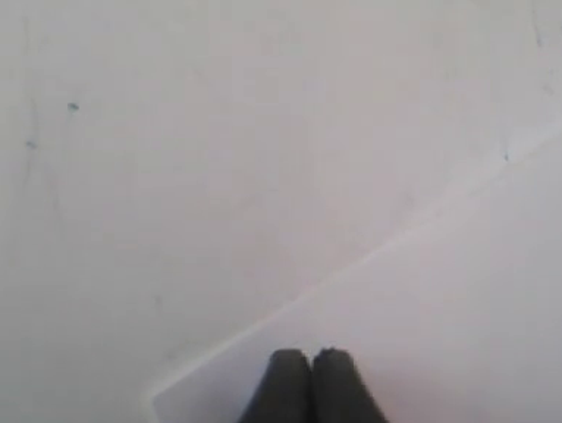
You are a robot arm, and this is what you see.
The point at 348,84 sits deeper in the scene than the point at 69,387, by 3.2 cm.
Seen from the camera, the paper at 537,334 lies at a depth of 15.3 cm.
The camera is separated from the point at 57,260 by 9.5 cm.
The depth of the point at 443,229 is 13.7 cm.
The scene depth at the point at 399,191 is 13.1 cm.
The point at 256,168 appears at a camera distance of 11.3 cm.
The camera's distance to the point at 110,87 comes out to 10.0 cm.
